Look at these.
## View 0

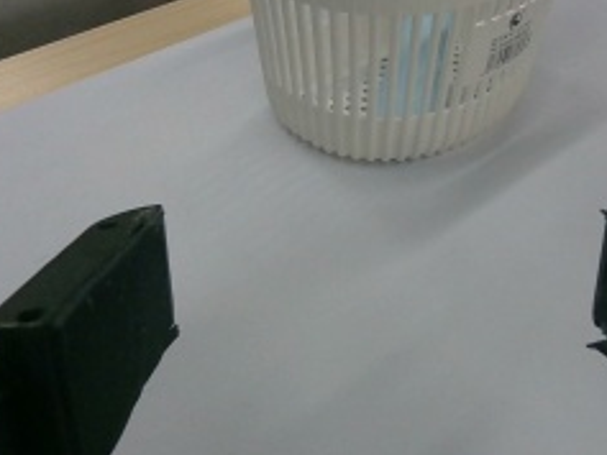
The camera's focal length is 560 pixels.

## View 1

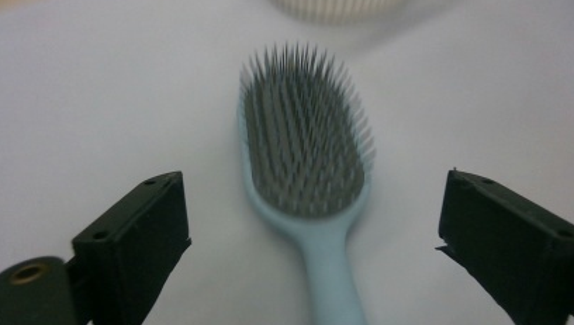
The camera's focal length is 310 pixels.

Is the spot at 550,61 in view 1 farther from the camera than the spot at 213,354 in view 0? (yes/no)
Yes
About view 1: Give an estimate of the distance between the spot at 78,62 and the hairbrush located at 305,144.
Approximately 20.3 cm
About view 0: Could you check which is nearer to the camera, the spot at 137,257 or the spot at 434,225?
The spot at 137,257
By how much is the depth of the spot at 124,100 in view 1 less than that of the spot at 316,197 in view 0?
4.0 cm
